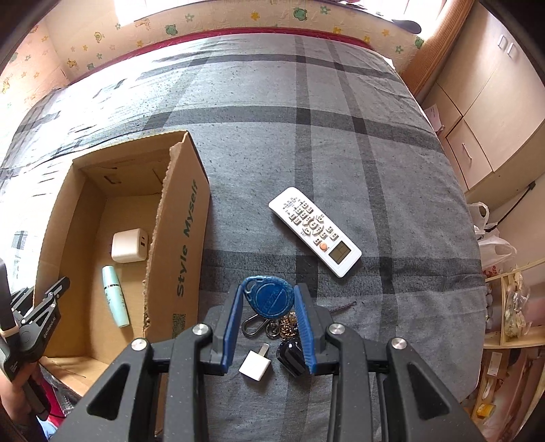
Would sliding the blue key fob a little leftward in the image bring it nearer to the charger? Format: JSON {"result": "yes"}
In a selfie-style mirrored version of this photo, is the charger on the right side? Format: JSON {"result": "yes"}
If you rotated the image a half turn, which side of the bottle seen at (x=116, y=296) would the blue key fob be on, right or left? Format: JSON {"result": "left"}
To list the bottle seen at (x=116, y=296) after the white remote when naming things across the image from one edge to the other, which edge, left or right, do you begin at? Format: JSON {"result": "right"}
